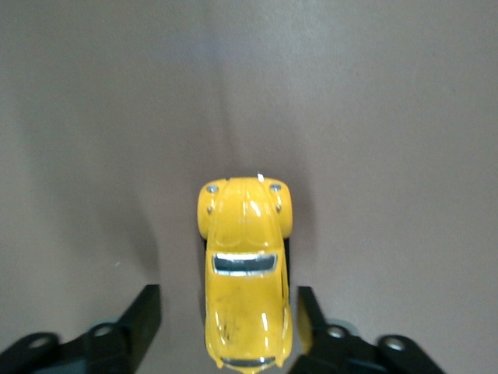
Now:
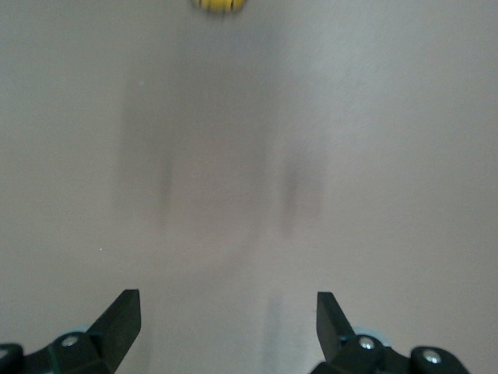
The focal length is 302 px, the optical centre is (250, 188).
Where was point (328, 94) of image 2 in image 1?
[374, 220]
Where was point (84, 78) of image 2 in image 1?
[37, 282]
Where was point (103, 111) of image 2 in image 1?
[80, 319]
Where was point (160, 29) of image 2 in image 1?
[117, 190]
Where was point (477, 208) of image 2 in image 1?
out of view
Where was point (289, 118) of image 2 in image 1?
[329, 265]
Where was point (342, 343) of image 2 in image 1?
on the gripper
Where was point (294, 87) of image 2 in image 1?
[326, 223]
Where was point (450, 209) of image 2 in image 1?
out of view
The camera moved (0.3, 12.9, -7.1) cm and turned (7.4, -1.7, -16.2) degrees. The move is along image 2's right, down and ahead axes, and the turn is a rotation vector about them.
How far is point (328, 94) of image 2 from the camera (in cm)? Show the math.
Match in image 1: (374, 220)
Lens distortion: small
Corrected for the turn = (374, 220) rotated by (-7.4, 1.7, 16.2) degrees = (368, 297)
Shift in y = 297 − 94 = 203 px
Pixels from centre = 297 − 188 = 109 px
Depth = (focal length × move down − pixels from centre × move ahead) / shift = (302 × 12.9 − 109 × (-7.1)) / 203 = (3895.8 − (-773.9)) / 203 = 4669.7 / 203 = 23.0 cm
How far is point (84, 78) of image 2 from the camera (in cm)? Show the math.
Match in image 1: (37, 282)
Lens distortion: small
Corrected for the turn = (37, 282) rotated by (-7.4, 1.7, 16.2) degrees = (19, 259)
Shift in y = 259 − 78 = 181 px
Pixels from centre = 259 − 188 = 71 px
Depth = (focal length × move down − pixels from centre × move ahead) / shift = (302 × 12.9 − 71 × (-7.1)) / 181 = (3895.8 − (-504.1)) / 181 = 4399.9 / 181 = 24.3 cm
